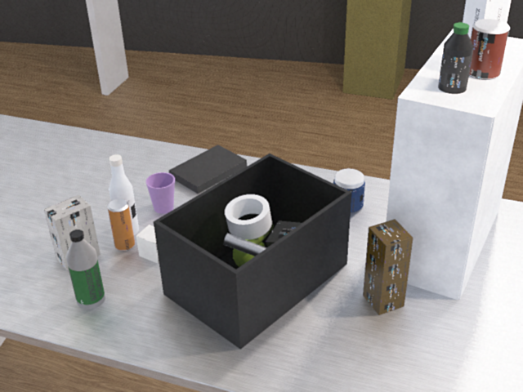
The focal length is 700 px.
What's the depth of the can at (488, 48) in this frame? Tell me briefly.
About 1.44 m from the camera.
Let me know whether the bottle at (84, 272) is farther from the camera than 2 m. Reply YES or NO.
NO.
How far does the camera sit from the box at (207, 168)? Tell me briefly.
2.07 m.
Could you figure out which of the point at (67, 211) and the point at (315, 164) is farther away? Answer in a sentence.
The point at (315, 164) is deeper.
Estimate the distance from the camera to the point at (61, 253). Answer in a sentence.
It's roughly 1.73 m from the lens.
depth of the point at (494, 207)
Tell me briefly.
Maybe 1.80 m.
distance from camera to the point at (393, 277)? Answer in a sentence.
That's 1.55 m.
